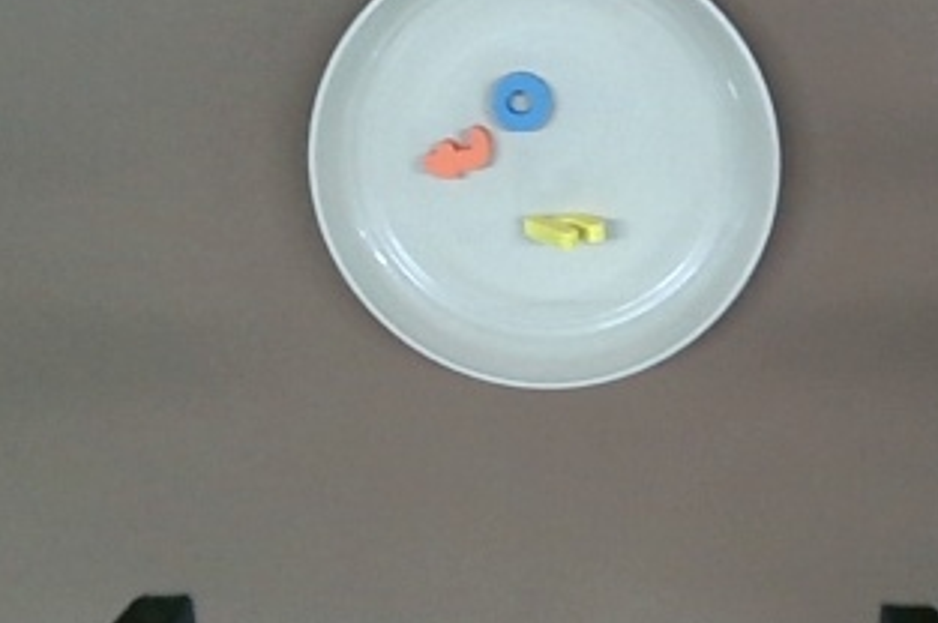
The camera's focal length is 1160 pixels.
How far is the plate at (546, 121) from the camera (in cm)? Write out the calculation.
Real size ≈ 19.8 cm
Edges: (310, 160), (777, 160)
Apparent size = 777 - 310 = 467 px
Distance from the camera = focal length * real size / apparent size = 1160 * 19.8 / 467 = 49.2 cm
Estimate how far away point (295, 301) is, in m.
0.535
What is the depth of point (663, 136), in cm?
50.5
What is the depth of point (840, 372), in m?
0.540
